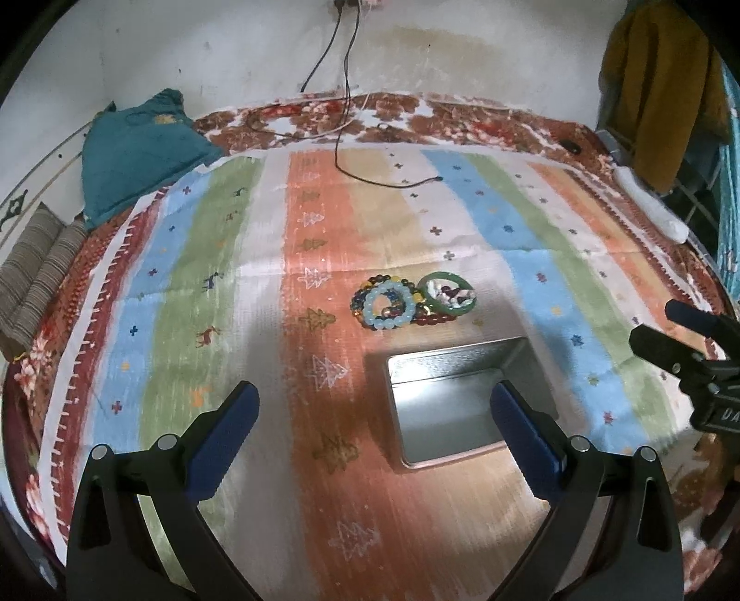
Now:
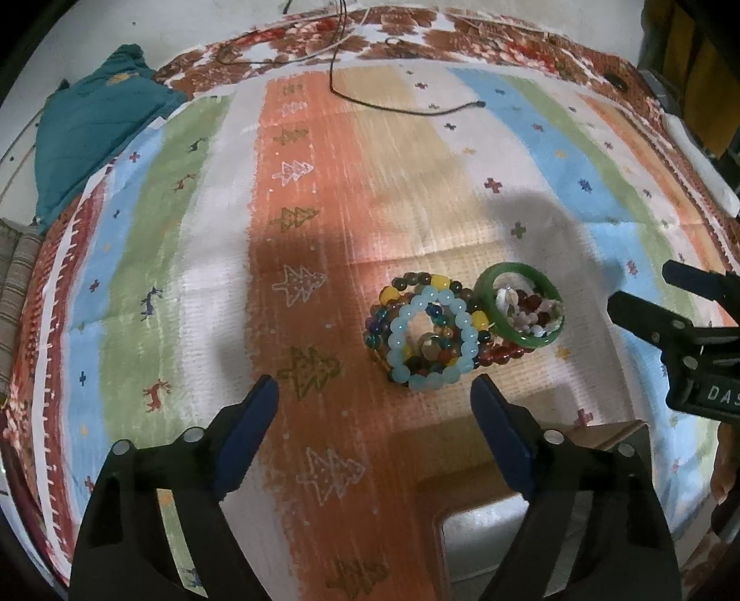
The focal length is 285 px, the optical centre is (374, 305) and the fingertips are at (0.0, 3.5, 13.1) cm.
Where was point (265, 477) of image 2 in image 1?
[283, 371]
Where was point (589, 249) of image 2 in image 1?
[501, 266]
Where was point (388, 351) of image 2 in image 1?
[363, 309]
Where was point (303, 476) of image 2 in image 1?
[308, 372]
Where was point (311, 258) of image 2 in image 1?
[322, 265]
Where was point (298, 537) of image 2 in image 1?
[298, 414]
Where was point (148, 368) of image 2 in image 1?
[202, 321]
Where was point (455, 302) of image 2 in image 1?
[402, 288]
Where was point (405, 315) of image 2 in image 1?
[374, 293]
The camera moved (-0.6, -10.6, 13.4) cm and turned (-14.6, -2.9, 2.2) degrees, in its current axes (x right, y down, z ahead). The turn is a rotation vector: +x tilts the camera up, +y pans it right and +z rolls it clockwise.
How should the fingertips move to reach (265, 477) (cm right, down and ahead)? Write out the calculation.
In image 1: (283, 371)
Lens distortion: too large to triangulate
Estimated depth ≈ 14.7 cm
Right of the camera ≈ -7.0 cm
Down from the camera ≈ 10.9 cm
Offset = (right, down, depth) − fingertips = (-7.0, 10.9, 14.7) − (0.0, 3.5, 13.1) = (-7.0, 7.4, 1.6) cm
Would the fingertips close on that exact spot? no
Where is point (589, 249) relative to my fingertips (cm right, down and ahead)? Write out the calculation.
In image 1: (501, 266)
Lens distortion: too large to triangulate
Estimated depth ≈ 21.4 cm
Right of the camera ≈ 20.8 cm
Down from the camera ≈ -5.4 cm
Offset = (right, down, depth) − fingertips = (20.8, -5.4, 21.4) − (0.0, 3.5, 13.1) = (20.8, -8.9, 8.3) cm
Would the fingertips close on that exact spot? no
